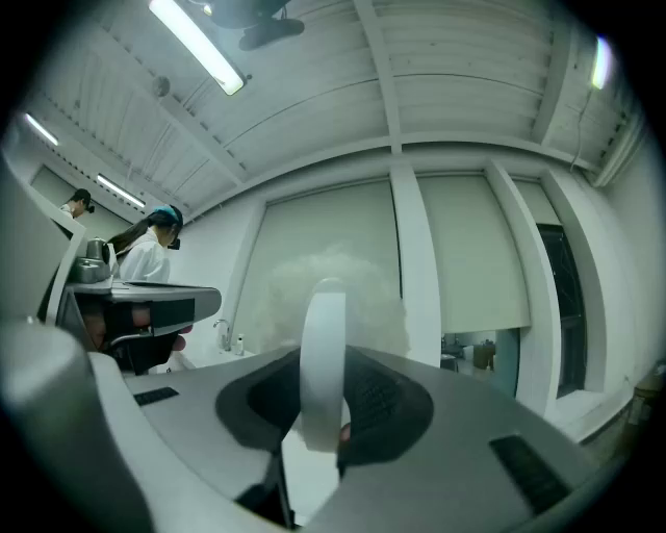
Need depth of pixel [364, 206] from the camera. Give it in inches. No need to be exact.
That's 63 in.
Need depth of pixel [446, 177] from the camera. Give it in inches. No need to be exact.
That's 56 in.
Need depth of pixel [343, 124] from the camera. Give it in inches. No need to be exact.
That's 57 in.
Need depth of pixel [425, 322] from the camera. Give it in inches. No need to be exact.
That's 34 in.
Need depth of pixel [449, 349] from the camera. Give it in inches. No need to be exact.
That's 33 in.
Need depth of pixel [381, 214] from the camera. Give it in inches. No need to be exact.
That's 59 in.
